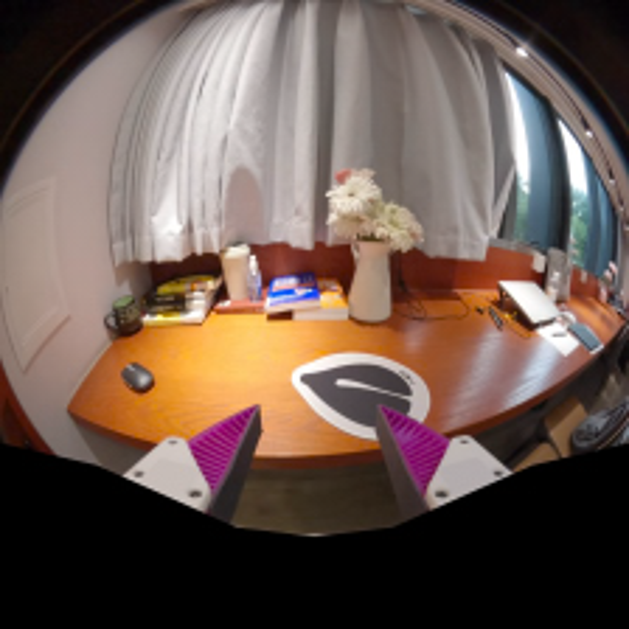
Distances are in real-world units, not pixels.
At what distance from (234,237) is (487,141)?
878mm

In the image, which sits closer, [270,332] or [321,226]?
[270,332]

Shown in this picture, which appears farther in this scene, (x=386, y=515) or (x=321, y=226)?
(x=386, y=515)

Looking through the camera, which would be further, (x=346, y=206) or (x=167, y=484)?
(x=346, y=206)

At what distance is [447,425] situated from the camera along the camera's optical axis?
34.4cm

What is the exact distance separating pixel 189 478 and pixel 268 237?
720 millimetres

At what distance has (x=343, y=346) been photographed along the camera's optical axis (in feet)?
1.827

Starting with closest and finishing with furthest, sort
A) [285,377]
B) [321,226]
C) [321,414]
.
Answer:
[321,414], [285,377], [321,226]

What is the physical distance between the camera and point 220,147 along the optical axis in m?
0.474

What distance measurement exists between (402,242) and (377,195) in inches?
4.70

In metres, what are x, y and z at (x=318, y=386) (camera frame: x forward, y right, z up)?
(0.441, 0.007, -0.134)

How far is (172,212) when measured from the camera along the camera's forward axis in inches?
19.97

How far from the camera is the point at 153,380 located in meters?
0.417

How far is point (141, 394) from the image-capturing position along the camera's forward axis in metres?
0.387

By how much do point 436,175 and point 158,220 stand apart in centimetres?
76.5

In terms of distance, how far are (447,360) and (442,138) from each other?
2.027 ft

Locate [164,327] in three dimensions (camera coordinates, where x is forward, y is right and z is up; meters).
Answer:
(0.621, -0.441, -0.039)

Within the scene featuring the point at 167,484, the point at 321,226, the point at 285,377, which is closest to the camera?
the point at 167,484

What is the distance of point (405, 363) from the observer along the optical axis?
1.634ft

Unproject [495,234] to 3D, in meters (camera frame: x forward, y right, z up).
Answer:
(0.735, 0.715, 0.314)

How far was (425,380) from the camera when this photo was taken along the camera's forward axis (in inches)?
17.63

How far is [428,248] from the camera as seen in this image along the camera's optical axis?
65.7 cm

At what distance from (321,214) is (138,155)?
59.6 cm
